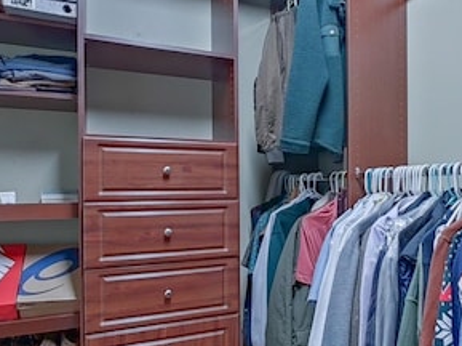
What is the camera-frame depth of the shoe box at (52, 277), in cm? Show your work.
Edges: (47, 245), (47, 315)
Physical span across the line of sight ≈ 25.9 cm
Span in pixels = 315 - 245 = 70 px
Focal length ≈ 420 px
Depth = focal length × physical span / span in pixels = 420 × 25.9 / 70 = 155.4 cm
